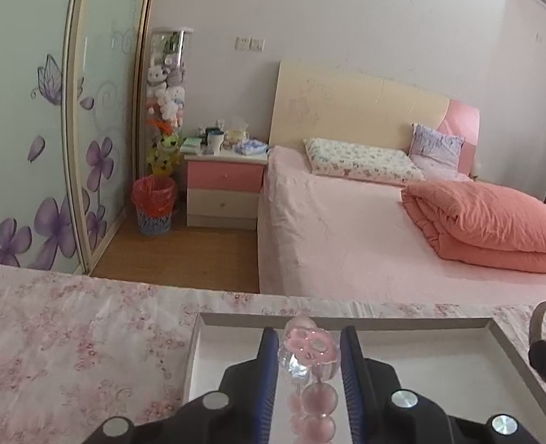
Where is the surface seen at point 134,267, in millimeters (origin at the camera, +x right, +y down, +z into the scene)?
(-701, 214, 1563)

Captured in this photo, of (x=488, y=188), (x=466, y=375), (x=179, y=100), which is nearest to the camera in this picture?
(x=466, y=375)

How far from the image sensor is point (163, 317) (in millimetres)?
317

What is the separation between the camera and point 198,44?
1841mm

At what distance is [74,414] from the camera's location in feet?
0.650

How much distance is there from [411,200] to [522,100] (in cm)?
172.9

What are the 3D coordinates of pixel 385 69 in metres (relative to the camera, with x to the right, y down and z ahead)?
(0.709, -1.026, 1.948)

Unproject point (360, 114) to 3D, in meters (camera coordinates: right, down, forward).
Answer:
(0.541, -0.696, 2.011)

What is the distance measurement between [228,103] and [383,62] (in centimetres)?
103.7

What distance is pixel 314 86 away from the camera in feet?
6.344

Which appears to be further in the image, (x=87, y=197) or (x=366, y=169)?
(x=366, y=169)

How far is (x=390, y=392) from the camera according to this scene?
70 millimetres

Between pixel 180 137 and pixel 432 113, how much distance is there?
165.9 centimetres

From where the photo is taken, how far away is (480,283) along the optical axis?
994mm

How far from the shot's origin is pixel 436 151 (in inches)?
77.81

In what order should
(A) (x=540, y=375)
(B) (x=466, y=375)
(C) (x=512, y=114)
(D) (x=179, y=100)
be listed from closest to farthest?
1. (A) (x=540, y=375)
2. (B) (x=466, y=375)
3. (D) (x=179, y=100)
4. (C) (x=512, y=114)

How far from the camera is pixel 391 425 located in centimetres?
6.1

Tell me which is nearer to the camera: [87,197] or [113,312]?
[113,312]

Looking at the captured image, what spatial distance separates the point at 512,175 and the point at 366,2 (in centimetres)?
184.5

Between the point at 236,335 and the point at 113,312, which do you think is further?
the point at 113,312

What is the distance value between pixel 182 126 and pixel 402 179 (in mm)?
1388

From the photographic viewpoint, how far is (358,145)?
6.598 ft

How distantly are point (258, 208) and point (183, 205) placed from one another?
490mm
